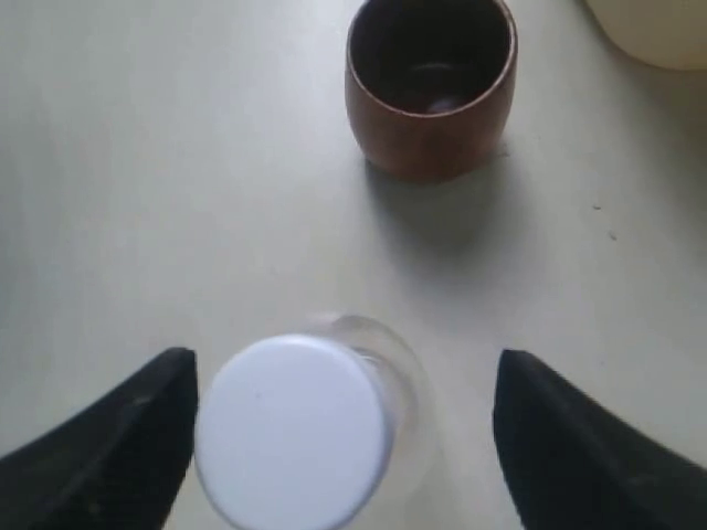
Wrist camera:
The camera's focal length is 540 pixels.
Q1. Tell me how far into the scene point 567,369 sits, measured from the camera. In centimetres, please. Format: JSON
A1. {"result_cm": 25}

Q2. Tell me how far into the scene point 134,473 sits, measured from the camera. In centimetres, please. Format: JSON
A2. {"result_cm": 9}

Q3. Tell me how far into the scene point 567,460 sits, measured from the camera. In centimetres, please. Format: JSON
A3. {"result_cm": 9}

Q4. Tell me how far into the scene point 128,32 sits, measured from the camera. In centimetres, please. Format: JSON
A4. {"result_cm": 33}

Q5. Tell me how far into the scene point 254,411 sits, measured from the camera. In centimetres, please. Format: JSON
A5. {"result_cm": 11}

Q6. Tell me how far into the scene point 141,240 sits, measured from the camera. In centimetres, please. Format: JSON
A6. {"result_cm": 29}

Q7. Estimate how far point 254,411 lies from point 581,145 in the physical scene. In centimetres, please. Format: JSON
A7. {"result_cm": 23}

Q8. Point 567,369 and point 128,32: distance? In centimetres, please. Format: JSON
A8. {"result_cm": 31}

